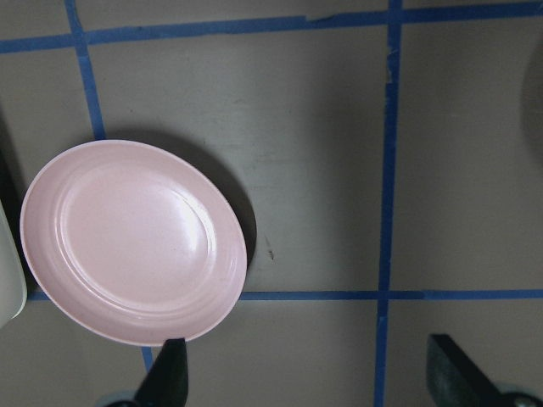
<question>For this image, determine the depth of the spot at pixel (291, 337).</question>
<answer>14.9 inches.</answer>
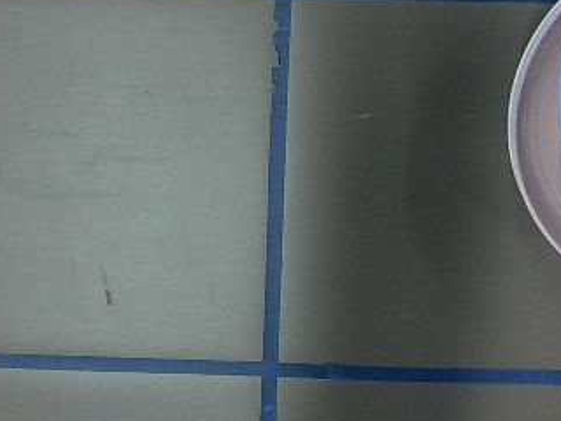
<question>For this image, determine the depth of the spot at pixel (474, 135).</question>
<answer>19.3 inches.</answer>
